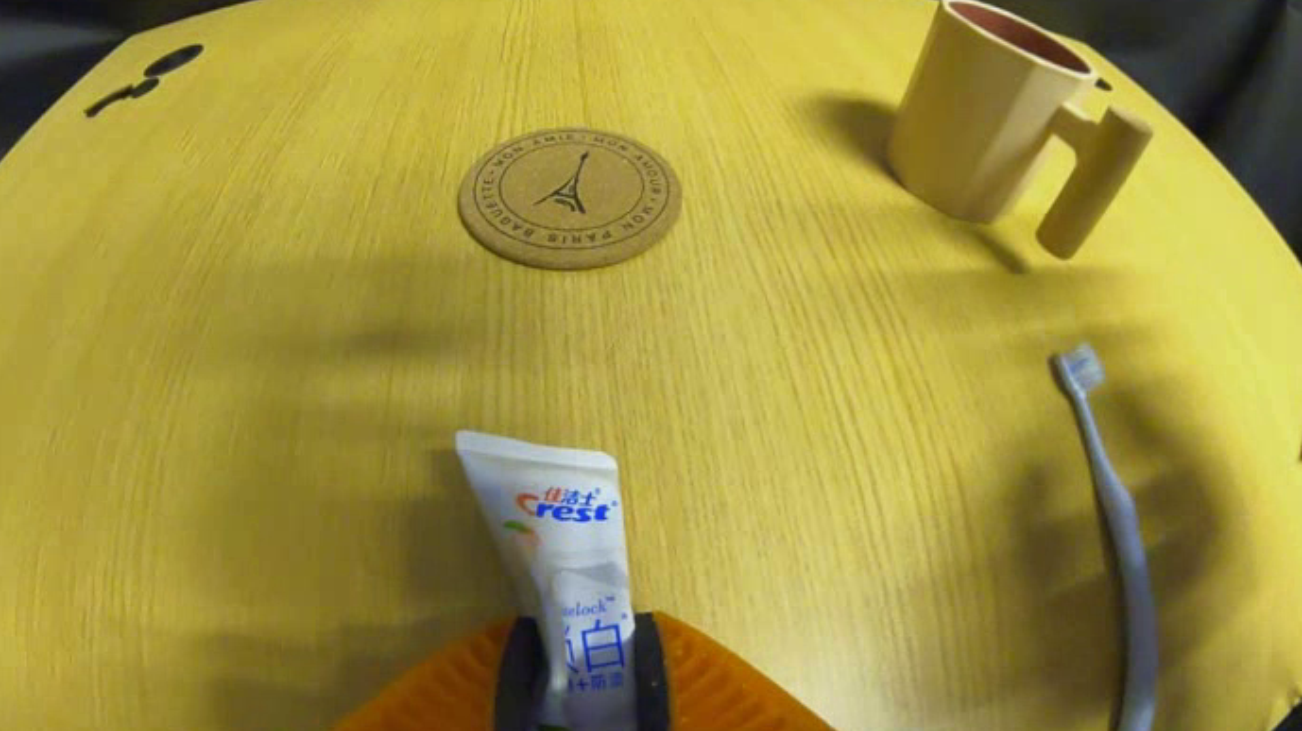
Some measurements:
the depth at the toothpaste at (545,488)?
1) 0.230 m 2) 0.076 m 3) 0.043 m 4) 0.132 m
4) 0.132 m
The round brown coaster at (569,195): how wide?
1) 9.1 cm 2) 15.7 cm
1) 9.1 cm
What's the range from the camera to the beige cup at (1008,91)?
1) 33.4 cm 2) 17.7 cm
2) 17.7 cm
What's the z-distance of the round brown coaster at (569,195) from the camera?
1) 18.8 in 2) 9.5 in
2) 9.5 in
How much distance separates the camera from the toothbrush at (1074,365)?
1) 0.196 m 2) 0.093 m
1) 0.196 m
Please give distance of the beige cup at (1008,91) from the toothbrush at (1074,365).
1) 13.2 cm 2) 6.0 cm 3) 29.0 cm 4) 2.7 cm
1) 13.2 cm
